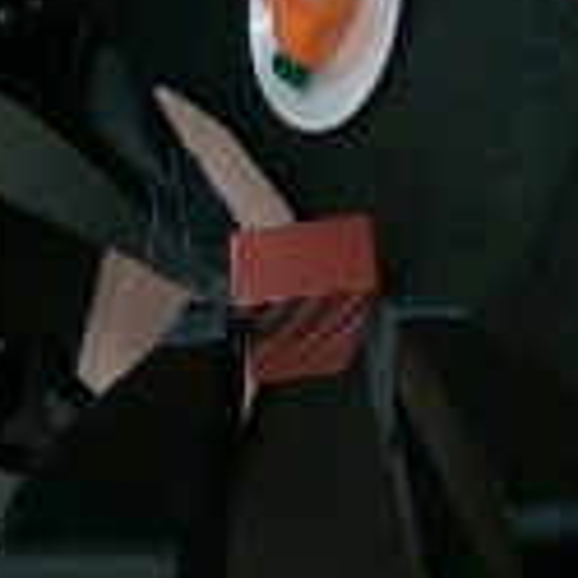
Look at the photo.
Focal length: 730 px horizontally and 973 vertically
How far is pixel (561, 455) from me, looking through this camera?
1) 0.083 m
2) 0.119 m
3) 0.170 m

1

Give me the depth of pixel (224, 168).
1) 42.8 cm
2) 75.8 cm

1

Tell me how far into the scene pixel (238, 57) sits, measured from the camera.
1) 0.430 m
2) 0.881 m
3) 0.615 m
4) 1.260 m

1

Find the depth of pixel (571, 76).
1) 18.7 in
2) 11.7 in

2

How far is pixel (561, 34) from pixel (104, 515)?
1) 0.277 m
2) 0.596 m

1

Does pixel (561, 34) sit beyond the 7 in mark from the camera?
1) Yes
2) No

1

